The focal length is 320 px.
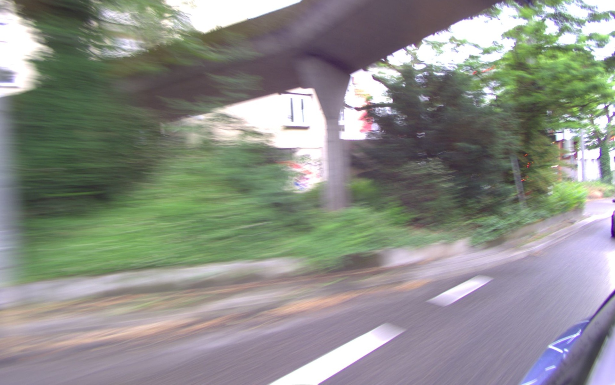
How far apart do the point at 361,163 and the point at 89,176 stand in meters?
6.96

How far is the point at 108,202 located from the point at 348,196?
228 inches

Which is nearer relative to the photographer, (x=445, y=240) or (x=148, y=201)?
(x=148, y=201)

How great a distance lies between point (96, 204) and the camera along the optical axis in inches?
186

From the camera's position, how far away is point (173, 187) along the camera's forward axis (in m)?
5.09

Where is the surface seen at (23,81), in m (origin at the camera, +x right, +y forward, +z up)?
(-3.76, 4.28, 1.39)

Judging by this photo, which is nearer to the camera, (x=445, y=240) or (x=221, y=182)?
(x=221, y=182)

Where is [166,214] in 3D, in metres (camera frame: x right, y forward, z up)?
(-1.82, 4.22, -0.33)

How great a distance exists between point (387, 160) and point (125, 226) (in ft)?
20.7

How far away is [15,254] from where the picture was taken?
3.93 metres

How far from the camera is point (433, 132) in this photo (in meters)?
8.53

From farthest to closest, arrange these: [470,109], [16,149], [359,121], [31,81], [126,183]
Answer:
[359,121], [470,109], [126,183], [16,149], [31,81]

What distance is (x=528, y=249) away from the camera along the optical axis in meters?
7.05

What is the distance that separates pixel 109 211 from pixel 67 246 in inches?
44.8

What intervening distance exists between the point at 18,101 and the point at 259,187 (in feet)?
11.4

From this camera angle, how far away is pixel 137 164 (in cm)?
651

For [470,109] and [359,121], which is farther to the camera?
[359,121]

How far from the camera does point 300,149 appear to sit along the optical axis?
18874 millimetres

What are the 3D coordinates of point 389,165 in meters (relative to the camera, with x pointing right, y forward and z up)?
(2.25, 8.36, 0.60)

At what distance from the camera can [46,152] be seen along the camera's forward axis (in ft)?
14.2

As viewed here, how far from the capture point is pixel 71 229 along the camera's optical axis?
436 cm

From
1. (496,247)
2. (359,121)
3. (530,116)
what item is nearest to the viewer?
(496,247)

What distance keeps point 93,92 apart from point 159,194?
5.79 ft
